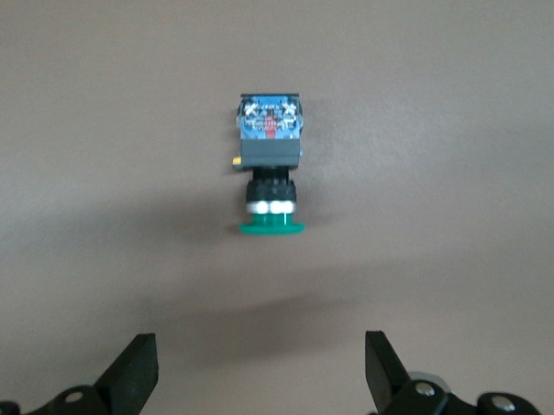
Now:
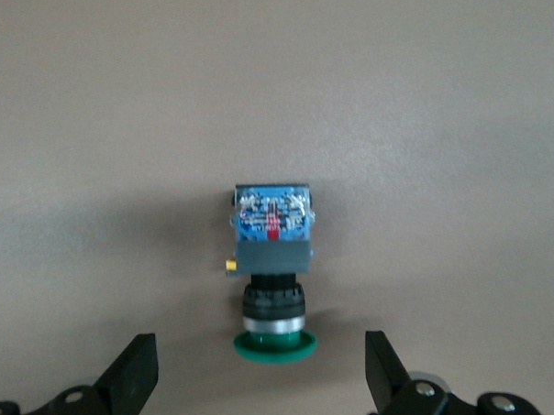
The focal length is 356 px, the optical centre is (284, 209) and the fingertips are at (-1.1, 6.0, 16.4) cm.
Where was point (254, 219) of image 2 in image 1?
[255, 122]
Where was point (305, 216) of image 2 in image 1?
[296, 120]
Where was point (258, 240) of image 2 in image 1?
[258, 138]
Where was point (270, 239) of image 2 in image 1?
[267, 138]
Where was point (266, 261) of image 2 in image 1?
[264, 154]
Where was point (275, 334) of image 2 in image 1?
[273, 214]
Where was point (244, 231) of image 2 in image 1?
[247, 131]
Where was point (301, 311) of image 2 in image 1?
[293, 198]
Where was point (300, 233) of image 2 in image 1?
[292, 133]
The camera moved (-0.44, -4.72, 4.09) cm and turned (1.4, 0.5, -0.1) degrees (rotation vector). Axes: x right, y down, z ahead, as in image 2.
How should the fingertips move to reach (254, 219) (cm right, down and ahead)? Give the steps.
In image 1: (255, 122)
Lens distortion: small
Corrected for the turn = (255, 122) rotated by (-1.4, -0.5, 0.1) degrees = (252, 131)
Parallax in y = 131 - 219 = -88 px
Pixels from centre = 131 - 209 = -78 px
Depth = (focal length * move down - pixels from centre * move ahead) / parallax = (356 * (-4.72) - (-78) * 4.09) / (-88) = (-1680.32 - (-319.02)) / (-88) = -1361.3 / (-88) = 15.5 cm
Right of the camera = (x - centre x) * depth / focal length = (254 - 284) * 15.5 / 356 = -1.3 cm
Down from the camera = (y - centre y) * depth / focal length = (219 - 209) * 15.5 / 356 = 0.4 cm
From the fingertips = (right, down, depth) - fingertips = (-1.3, 0.4, 15.5) - (-1.1, 6.0, 16.4) = (-0.2, -5.6, -0.9) cm
If I closed now, would that point be between the fingertips? no
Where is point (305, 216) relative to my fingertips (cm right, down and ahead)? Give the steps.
In image 1: (296, 120)
Lens distortion: small
Corrected for the turn = (296, 120) rotated by (-1.4, -0.5, 0.1) degrees = (293, 129)
Parallax in y = 129 - 216 = -87 px
Pixels from centre = 129 - 209 = -80 px
Depth = (focal length * move down - pixels from centre * move ahead) / parallax = (356 * (-4.72) - (-80) * 4.09) / (-87) = (-1680.32 - (-327.2)) / (-87) = -1353.12 / (-87) = 15.6 cm
Right of the camera = (x - centre x) * depth / focal length = (305 - 284) * 15.6 / 356 = 0.9 cm
Down from the camera = (y - centre y) * depth / focal length = (216 - 209) * 15.6 / 356 = 0.3 cm
From the fingertips = (right, down, depth) - fingertips = (0.9, 0.3, 15.6) - (-1.1, 6.0, 16.4) = (2.0, -5.7, -0.8) cm
If I closed now, would that point be between the fingertips? no
